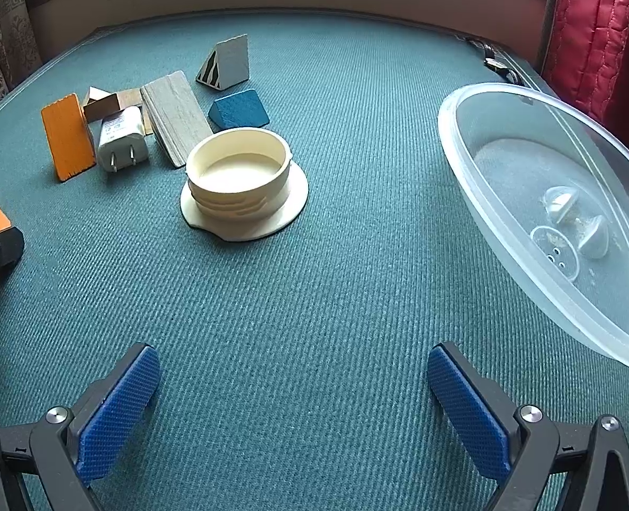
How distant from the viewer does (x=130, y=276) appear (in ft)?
0.429

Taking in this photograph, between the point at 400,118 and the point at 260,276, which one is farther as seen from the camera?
the point at 400,118

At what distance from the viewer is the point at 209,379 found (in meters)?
0.109

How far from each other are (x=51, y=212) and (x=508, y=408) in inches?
9.42

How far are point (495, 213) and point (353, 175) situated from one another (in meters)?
0.081

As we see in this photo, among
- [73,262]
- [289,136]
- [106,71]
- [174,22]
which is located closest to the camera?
[73,262]

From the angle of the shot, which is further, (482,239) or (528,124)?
(528,124)

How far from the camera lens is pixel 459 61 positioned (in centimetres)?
30.6

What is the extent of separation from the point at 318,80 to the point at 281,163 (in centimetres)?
13.3

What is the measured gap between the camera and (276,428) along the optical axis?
0.329ft

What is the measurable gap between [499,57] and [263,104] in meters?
0.369

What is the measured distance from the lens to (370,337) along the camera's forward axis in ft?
0.398

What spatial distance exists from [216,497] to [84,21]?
78.2 centimetres

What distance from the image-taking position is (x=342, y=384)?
111 mm

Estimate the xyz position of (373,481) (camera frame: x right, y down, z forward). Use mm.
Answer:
(21, 77, 90)

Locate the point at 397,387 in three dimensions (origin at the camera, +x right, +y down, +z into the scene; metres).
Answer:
(0.031, 0.048, 0.110)

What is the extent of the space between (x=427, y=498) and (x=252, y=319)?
0.096 meters

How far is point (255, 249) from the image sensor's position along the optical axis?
14.2 cm

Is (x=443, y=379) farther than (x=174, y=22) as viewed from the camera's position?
No

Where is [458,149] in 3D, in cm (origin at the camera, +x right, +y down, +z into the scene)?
(7.0, -5.0, 13.9)

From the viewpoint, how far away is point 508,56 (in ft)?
1.156

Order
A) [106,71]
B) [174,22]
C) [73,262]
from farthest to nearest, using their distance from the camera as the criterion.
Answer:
[174,22], [106,71], [73,262]

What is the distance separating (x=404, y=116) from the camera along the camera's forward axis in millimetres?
214
